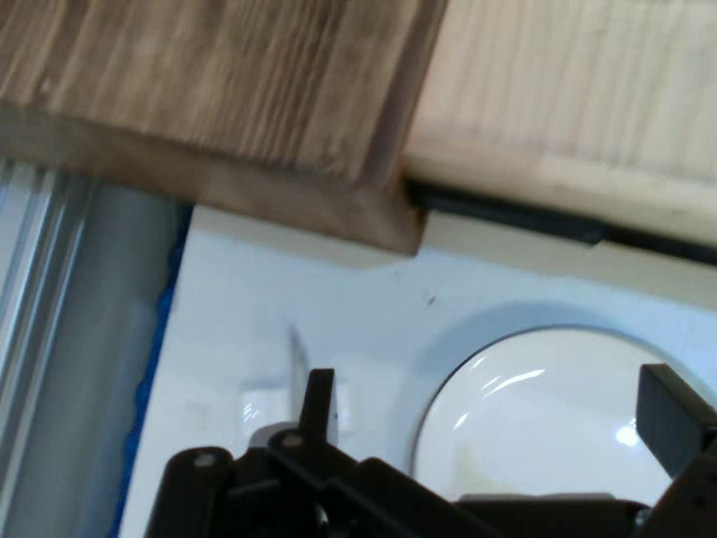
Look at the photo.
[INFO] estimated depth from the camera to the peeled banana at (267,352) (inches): not in frame
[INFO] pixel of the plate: (539,416)
